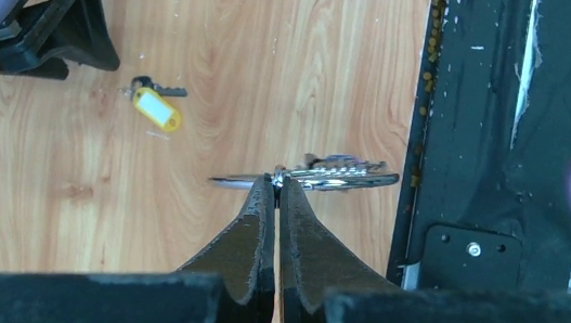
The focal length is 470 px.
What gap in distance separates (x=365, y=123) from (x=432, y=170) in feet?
0.209

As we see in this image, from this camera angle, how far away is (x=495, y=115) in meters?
0.353

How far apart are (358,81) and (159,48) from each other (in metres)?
0.174

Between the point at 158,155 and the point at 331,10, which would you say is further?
the point at 158,155

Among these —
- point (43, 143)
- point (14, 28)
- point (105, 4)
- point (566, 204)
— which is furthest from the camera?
point (43, 143)

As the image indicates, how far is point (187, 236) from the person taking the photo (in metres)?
0.415

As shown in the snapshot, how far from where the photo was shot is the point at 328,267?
8.1 cm

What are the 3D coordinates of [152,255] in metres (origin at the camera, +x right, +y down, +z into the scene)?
(-0.119, 0.083, 0.424)

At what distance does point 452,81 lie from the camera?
1.174 ft

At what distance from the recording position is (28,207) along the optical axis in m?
0.446

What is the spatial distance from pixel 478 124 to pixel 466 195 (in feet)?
0.182

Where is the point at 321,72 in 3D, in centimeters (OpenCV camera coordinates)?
(2.9, -7.3, 37.7)

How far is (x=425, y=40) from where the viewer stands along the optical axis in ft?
1.188

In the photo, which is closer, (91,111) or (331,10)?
(331,10)

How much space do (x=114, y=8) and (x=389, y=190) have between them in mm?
286

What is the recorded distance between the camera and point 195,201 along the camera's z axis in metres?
0.410

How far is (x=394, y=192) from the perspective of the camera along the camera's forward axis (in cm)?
37.5
